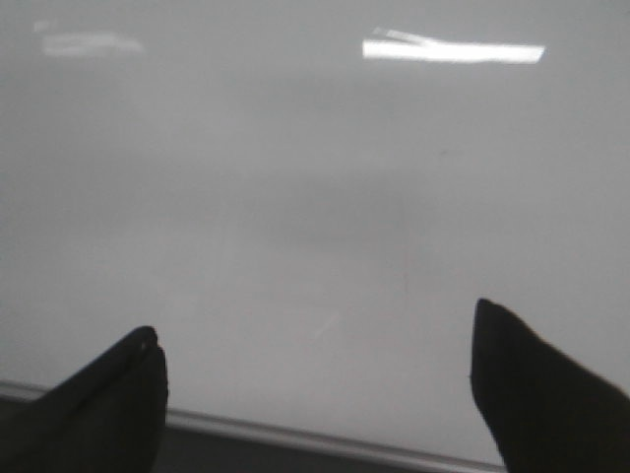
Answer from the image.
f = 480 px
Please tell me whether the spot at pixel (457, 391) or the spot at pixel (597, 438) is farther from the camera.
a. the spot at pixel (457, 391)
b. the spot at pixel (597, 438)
a.
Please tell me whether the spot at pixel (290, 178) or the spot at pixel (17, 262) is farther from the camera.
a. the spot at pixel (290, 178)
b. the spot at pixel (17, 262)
b.
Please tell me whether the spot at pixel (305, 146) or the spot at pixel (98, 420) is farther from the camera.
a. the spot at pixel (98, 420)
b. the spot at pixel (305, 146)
b.
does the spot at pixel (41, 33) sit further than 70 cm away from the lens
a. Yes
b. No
b.
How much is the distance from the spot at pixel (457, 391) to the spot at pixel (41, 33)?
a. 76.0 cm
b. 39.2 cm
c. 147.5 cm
b.
